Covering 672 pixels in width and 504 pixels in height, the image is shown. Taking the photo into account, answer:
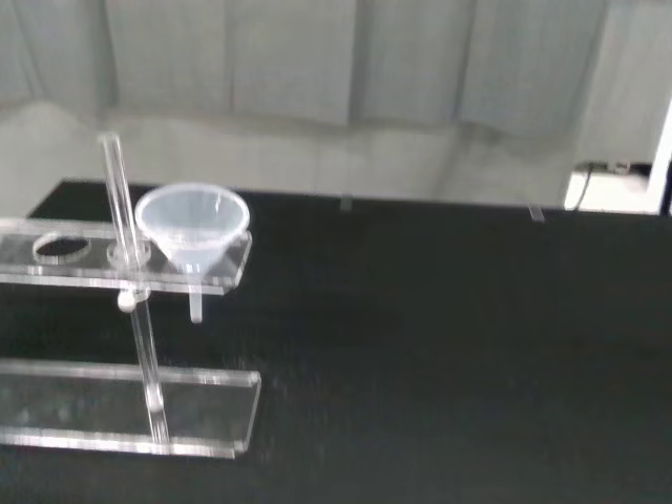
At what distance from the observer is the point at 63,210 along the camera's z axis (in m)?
0.98

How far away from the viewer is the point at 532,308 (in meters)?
0.81

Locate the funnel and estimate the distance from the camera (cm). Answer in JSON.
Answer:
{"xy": [194, 227], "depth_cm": 55.4}

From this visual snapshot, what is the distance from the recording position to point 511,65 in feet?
4.09

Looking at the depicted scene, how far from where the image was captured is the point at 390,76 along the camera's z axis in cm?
128.5

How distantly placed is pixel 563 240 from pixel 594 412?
1.137 ft

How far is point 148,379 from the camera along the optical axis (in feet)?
2.01

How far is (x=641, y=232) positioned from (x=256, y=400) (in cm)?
65.6

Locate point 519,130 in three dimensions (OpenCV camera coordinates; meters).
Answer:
(0.366, -0.249, 1.308)

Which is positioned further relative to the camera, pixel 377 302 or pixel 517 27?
pixel 517 27

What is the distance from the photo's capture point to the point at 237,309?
78.3 centimetres

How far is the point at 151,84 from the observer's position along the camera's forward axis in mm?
1330

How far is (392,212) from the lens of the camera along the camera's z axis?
100.4 centimetres

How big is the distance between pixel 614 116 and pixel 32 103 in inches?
49.74

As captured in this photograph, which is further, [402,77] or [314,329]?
[402,77]

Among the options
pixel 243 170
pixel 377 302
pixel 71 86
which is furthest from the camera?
pixel 243 170

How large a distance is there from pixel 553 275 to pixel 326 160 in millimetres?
680

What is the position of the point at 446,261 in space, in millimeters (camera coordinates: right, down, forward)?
(150, 12, 890)
